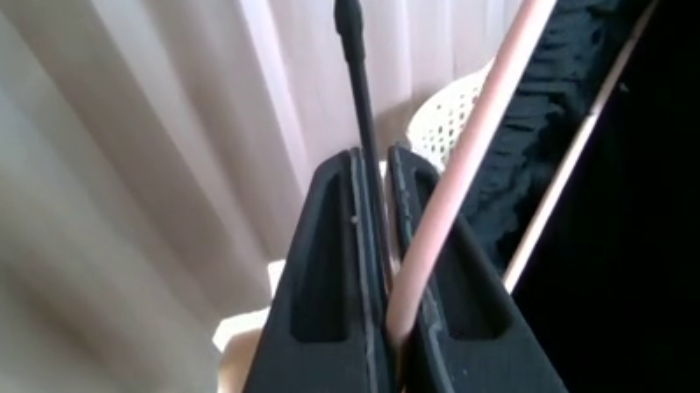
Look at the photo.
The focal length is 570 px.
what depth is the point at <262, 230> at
~122.2 cm
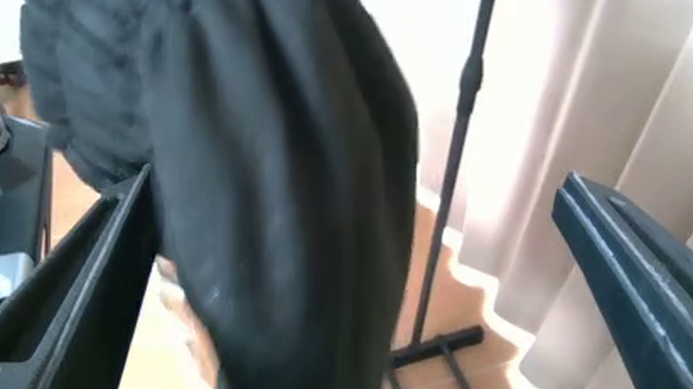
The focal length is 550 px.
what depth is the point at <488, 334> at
~154.5 cm
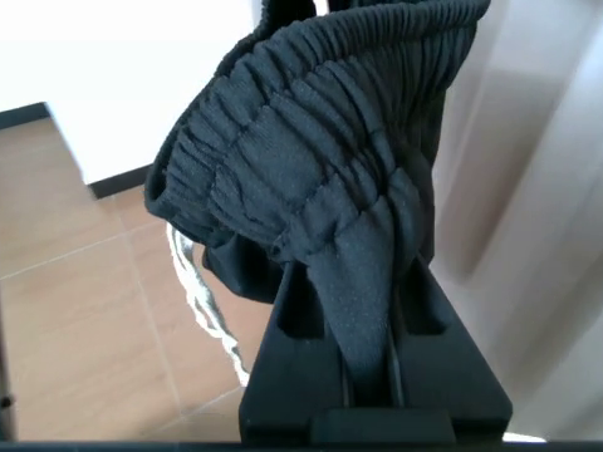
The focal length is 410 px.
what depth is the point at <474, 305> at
~110.5 cm
